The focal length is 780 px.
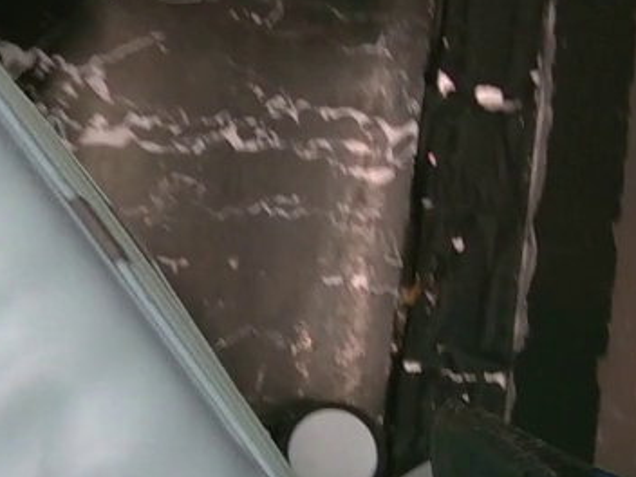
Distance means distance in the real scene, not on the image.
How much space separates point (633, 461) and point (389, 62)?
0.28 meters

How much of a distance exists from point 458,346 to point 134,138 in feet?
0.73

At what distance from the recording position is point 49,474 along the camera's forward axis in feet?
0.63

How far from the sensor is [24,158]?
0.789 feet

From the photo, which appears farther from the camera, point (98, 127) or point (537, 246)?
point (537, 246)

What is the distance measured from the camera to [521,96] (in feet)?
1.64

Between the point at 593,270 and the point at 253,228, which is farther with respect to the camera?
the point at 593,270

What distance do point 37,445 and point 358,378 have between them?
0.907ft

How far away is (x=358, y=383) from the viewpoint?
0.45m

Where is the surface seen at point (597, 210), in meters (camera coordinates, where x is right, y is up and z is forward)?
(0.163, 0.015, 0.492)

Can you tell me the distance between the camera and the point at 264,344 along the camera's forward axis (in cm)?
44.5

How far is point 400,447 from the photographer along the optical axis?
17.78 inches

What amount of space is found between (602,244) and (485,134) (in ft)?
0.31

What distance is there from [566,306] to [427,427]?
109 mm

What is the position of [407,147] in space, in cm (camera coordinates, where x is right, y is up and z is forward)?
(5.1, 5.3, 47.8)

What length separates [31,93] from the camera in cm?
44.4

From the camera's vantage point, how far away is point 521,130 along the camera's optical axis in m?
0.49

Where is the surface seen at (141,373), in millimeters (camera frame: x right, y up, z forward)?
(-49, -38, 213)

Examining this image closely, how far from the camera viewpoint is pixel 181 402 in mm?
217

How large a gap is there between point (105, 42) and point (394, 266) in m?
0.21
